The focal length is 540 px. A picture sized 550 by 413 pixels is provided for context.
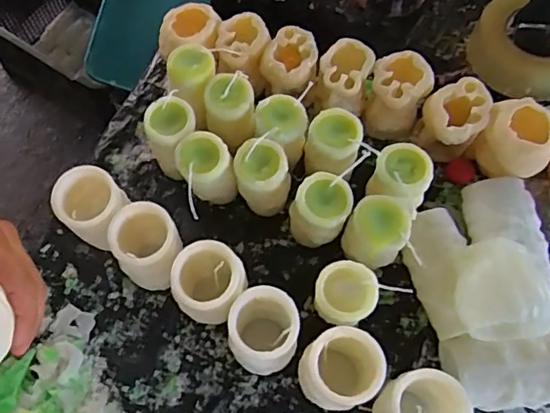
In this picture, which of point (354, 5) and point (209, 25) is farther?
point (354, 5)

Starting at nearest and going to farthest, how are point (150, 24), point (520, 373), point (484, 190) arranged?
1. point (520, 373)
2. point (484, 190)
3. point (150, 24)

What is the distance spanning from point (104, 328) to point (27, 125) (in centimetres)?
115.8

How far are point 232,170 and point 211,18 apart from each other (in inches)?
8.52

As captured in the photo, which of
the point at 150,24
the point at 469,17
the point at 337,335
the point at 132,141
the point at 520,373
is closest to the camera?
the point at 337,335

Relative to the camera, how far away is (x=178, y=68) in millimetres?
554

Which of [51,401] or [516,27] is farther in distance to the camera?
[516,27]

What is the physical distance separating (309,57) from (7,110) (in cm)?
126.8

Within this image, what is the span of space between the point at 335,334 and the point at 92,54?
3.166 feet

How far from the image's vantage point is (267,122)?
0.54m

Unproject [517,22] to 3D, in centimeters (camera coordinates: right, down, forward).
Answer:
(28.8, -22.0, 65.9)

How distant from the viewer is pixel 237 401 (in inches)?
21.50

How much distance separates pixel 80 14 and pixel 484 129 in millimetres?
1456

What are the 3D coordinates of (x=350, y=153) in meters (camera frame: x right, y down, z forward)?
(0.072, -0.052, 0.533)

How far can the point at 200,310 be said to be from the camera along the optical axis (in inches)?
18.43

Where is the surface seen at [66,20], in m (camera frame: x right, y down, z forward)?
(-0.653, -0.582, 1.612)

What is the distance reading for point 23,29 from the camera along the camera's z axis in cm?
154.4

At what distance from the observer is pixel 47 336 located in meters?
0.55

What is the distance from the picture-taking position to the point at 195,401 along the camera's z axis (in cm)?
54.6

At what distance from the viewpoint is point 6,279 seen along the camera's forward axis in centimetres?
36.3

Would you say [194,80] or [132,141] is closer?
[194,80]

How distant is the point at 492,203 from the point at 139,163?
1.280 feet

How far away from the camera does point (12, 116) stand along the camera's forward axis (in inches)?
60.38
